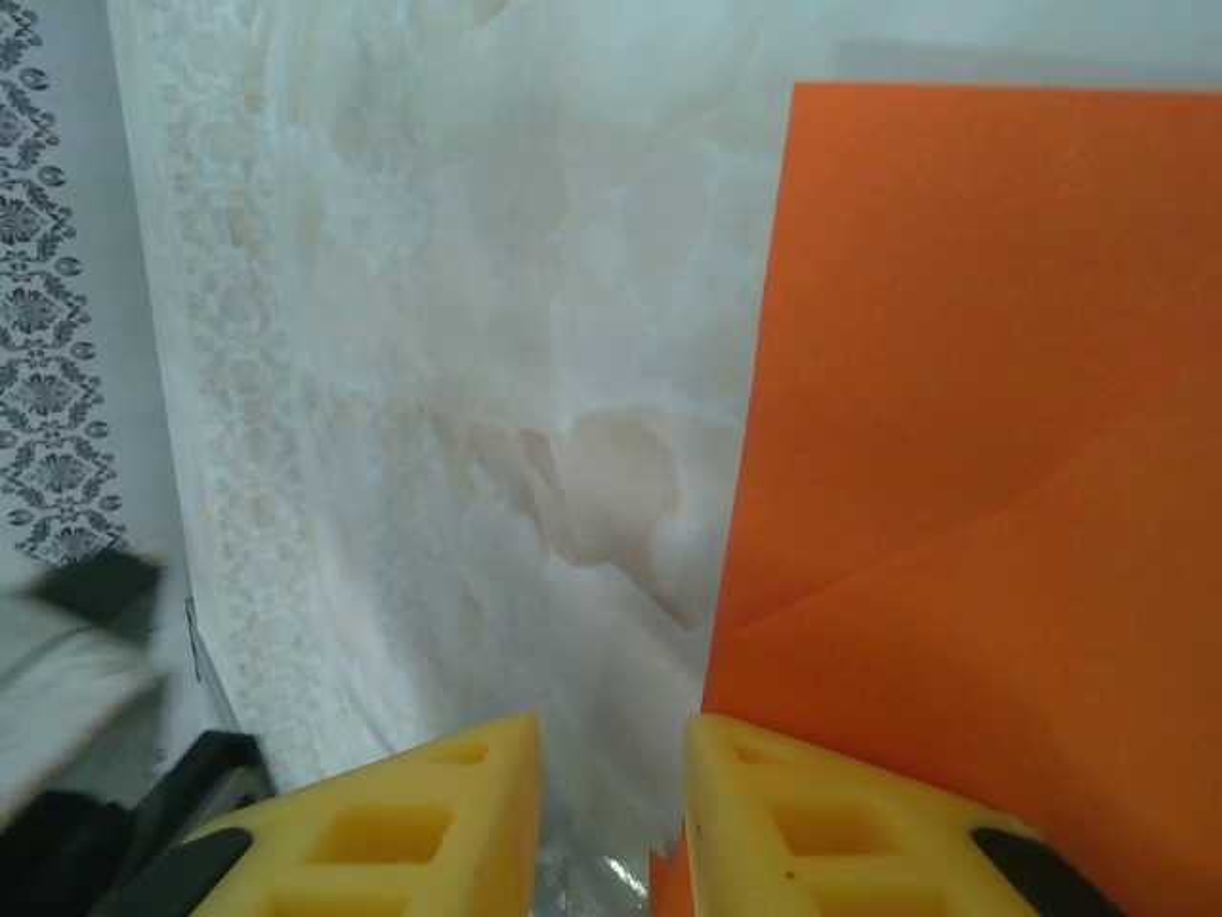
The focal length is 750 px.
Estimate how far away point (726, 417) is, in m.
0.09
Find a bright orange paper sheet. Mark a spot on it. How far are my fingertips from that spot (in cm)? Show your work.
Where the fingertips would meet: pixel (616, 750), depth ≈ 9.3 cm
Bright orange paper sheet: pixel (974, 581), depth ≈ 6.5 cm
Ahead = object depth − fingertip depth = 6.5 − 9.3 = -2.8 cm
Right of the fingertips ≈ 3.1 cm
Down from the fingertips ≈ -2.5 cm
Total distance = √(ahead² + right² + down²) = √((-2.8)² + 3.1² + (-2.5)²) = 4.9 cm
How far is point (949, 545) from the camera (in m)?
0.07
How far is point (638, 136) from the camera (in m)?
0.09
